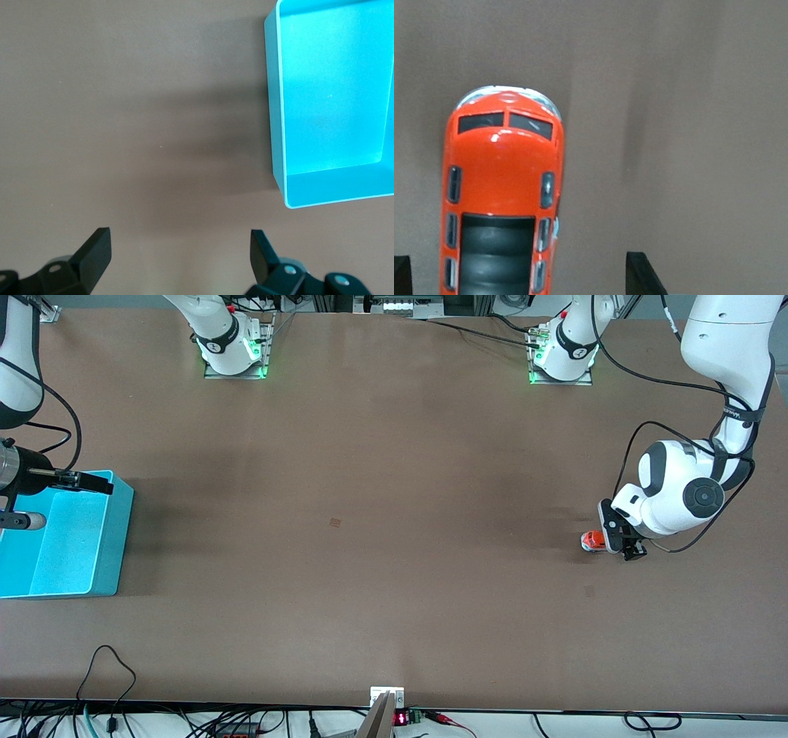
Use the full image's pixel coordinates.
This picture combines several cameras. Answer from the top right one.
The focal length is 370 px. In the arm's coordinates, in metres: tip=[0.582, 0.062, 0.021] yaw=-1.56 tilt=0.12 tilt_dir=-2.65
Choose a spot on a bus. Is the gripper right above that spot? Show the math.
Bus: at (504, 214)
Spot straight below the gripper: (520, 261)
Offset right in the image: about -0.005 m
Offset up in the image: about 0.034 m
Image right, in the arm's axes = (cos(yaw), sin(yaw)) = (cos(-1.56), sin(-1.56)) = (0.011, -1.000)
Image up, in the arm's axes = (-sin(yaw), cos(yaw)) = (1.000, 0.011)
Move = offset right * image right + offset up * image up = -0.005 * (0.011, -1.000) + 0.034 * (1.000, 0.011) = (0.034, 0.005) m
Goal = tip + move = (0.582, 0.062) + (0.034, 0.005) = (0.616, 0.067) m
Length of the move = sqrt(0.034^2 + 0.005^2) = 0.034 m
Lined up (within 0.02 m)? 0.034 >= 0.02, so no
